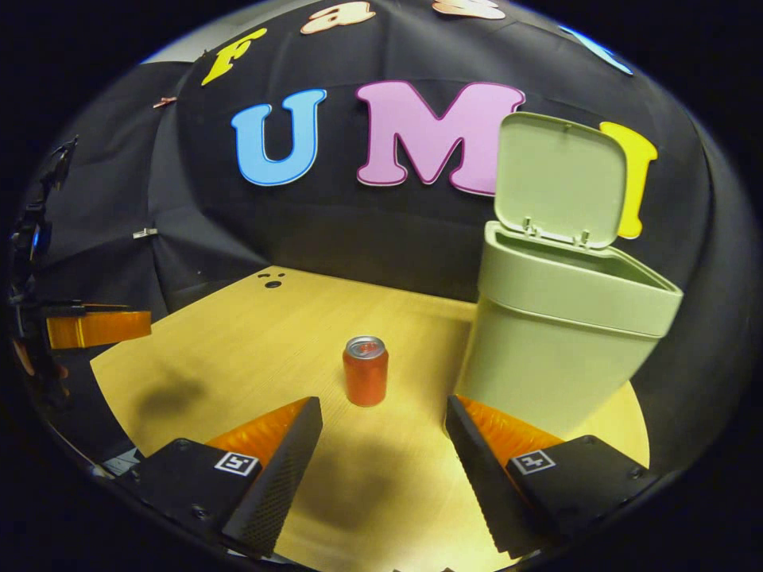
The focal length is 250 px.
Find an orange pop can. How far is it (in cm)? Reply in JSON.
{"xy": [366, 356], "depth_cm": 32.2}
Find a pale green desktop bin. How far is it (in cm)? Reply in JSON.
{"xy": [578, 307], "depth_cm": 15.1}
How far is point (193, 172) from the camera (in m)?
0.55
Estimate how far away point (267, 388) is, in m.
0.38
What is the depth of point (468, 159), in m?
0.43
